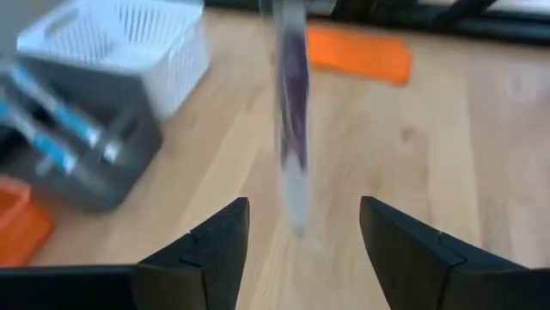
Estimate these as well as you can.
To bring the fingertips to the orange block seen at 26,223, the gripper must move 234 mm left, 83 mm down and 113 mm forward.
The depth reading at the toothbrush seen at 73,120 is 309 mm.
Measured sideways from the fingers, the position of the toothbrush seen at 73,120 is 239 mm left.
